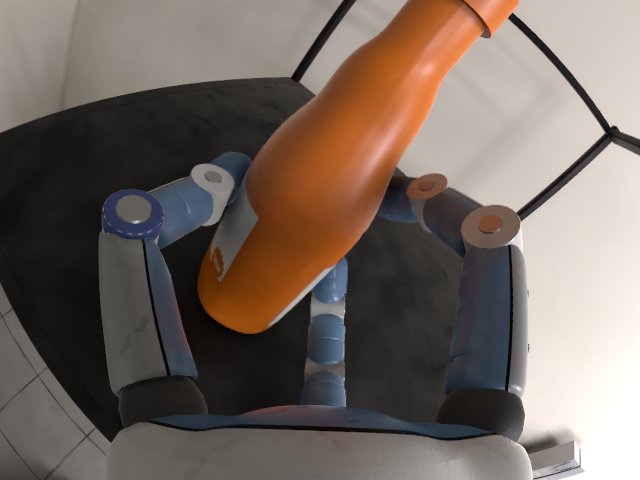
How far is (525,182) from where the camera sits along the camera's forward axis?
1.443 feet

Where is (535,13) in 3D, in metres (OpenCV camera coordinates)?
(0.351, -0.369, 0.293)

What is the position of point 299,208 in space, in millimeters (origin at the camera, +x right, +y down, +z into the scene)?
(-6, -9, 88)

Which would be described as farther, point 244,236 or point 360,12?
point 360,12

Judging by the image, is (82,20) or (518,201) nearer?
(518,201)

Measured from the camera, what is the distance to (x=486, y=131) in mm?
436

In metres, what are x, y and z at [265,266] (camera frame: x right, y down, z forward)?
(-0.019, 0.009, 0.104)

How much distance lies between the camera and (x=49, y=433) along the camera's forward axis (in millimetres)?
594

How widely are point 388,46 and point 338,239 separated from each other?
6.5cm

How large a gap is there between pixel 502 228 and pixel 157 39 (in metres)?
0.964

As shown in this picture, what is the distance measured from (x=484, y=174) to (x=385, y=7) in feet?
1.147

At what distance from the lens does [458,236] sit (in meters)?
0.081

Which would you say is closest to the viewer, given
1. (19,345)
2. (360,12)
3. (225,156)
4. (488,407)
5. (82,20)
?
(488,407)

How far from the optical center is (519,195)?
45.6 cm

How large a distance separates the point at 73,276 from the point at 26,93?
5.392 ft

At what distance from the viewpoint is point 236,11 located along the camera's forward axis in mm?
516

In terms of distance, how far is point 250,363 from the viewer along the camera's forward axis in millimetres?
147

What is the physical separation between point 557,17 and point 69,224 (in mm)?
654

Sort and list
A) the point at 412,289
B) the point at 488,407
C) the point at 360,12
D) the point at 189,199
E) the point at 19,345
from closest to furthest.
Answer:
the point at 488,407 < the point at 189,199 < the point at 412,289 < the point at 360,12 < the point at 19,345

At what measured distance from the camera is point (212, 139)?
236 millimetres

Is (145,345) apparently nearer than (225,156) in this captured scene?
Yes

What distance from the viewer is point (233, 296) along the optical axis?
118 mm
